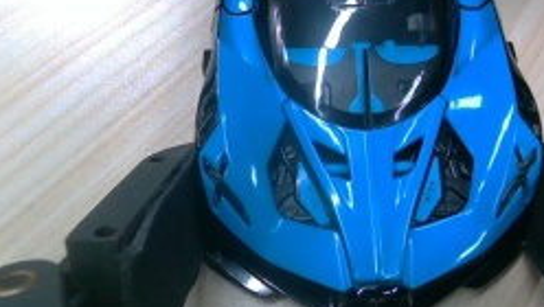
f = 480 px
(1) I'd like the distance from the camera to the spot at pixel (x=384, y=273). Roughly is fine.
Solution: 3 in
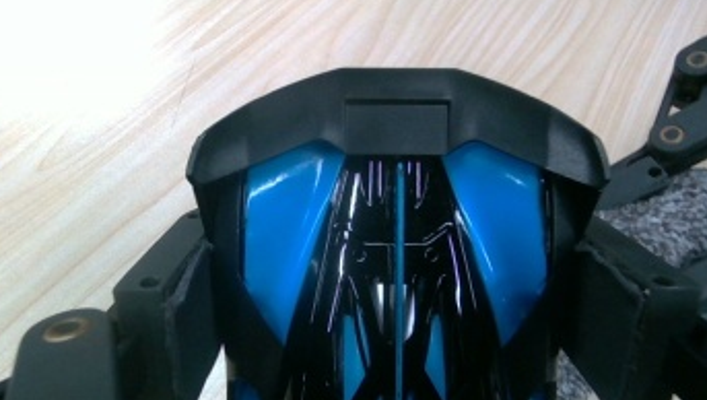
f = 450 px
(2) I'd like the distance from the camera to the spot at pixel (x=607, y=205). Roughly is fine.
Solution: 5 in
